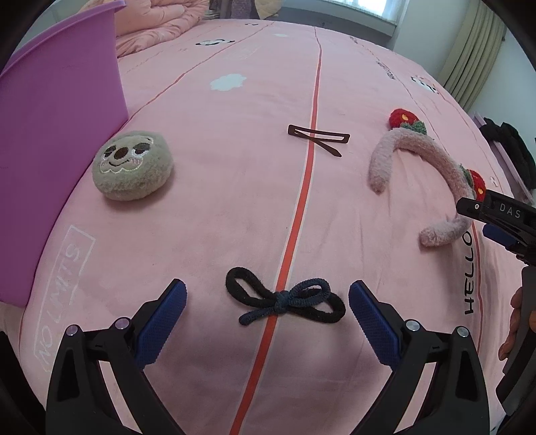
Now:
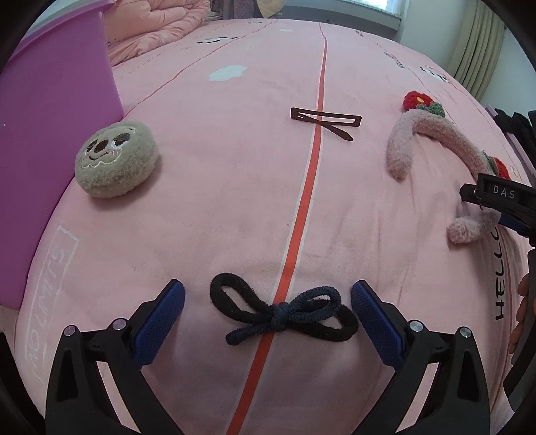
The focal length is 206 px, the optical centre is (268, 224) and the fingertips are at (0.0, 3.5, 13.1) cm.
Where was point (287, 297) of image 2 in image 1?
[286, 286]
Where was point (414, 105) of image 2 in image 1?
[398, 123]
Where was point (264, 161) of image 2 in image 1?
[265, 173]
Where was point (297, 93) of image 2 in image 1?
[293, 107]
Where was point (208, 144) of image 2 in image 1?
[215, 155]
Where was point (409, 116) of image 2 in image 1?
[391, 135]
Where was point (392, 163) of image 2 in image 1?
[373, 178]
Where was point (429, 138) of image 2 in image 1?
[410, 153]
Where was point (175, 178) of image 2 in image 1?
[187, 184]
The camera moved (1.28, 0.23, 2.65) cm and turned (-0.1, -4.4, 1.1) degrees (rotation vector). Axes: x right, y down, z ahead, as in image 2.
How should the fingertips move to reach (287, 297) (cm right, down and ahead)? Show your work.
In image 1: (286, 286)
Lens distortion: small
Without the rotation = (286, 286) rotated by (0.1, 4.4, -1.1) degrees = (303, 286)
Shift in x = 303 - 287 = 16 px
Pixels from centre = 303 - 268 = 35 px
Depth = (focal length * move right - pixels from centre * move ahead) / shift = (206 * 1.28 - 35 * 2.65) / 16 = (263.68 - 92.75) / 16 = 170.93 / 16 = 10.7 cm
Right of the camera: about 1.0 cm
Down from the camera: about 4.0 cm
From the fingertips = (right, down, depth) - fingertips = (1.0, 4.0, 10.7) - (0.0, 3.5, 13.1) = (1.0, 0.5, -2.4) cm
Is that point where the fingertips would close? yes
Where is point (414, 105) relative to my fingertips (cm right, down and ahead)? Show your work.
In image 1: (398, 123)
Lens distortion: too large to triangulate
Depth by eye: about 17.2 cm
Right of the camera: about 17.8 cm
Down from the camera: about -14.5 cm
From the fingertips = (right, down, depth) - fingertips = (17.8, -14.5, 17.2) - (0.0, 3.5, 13.1) = (17.8, -18.0, 4.1) cm
Is that point where the fingertips would close? no
